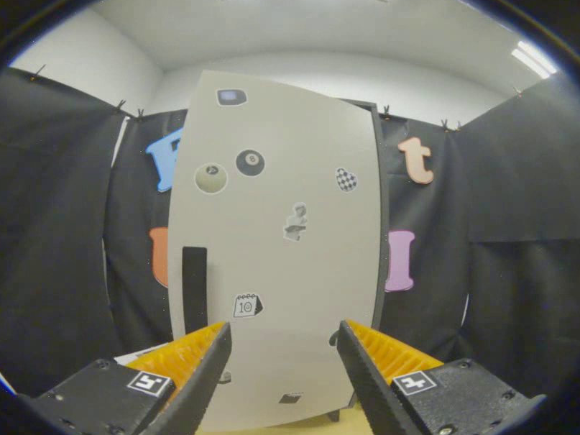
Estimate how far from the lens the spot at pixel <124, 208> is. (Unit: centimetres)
88.7 cm.
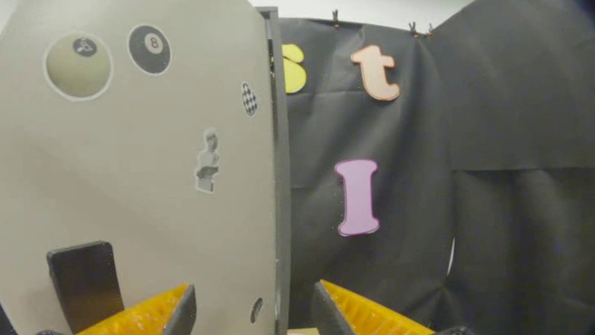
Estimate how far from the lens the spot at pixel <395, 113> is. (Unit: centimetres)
100.0 cm.
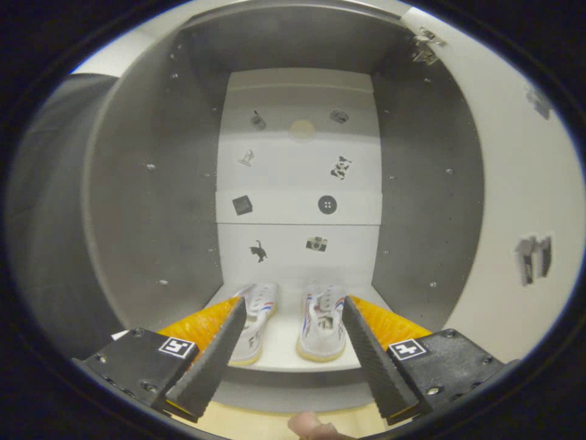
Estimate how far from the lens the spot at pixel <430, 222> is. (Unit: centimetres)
22.0 cm.
